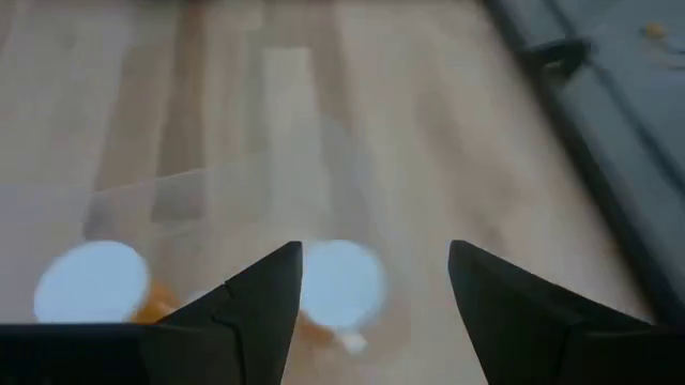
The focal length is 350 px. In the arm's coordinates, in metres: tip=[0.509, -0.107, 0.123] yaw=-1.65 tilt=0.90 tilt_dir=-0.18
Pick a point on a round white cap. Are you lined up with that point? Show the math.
Round white cap: pixel (344, 277)
Spot straight below the gripper: (347, 302)
Gap right in the image ≈ -0.002 m
Gap up in the image ≈ 0.012 m
Image right, in the arm's axes = (cos(yaw), sin(yaw)) = (cos(-1.65), sin(-1.65)) = (-0.079, -0.997)
Image up, in the arm's axes = (-sin(yaw), cos(yaw)) = (0.997, -0.079)
Move = gap right × image right + gap up × image up = -0.002 × (-0.079, -0.997) + 0.012 × (0.997, -0.079) = (0.012, 0.001) m
Goal = tip + move = (0.509, -0.107) + (0.012, 0.001) = (0.521, -0.106) m
Length of the move = √(0.012² + 0.001²) = 0.012 m
Lined up (within 0.02 m)? 0.012 < 0.02, so yes
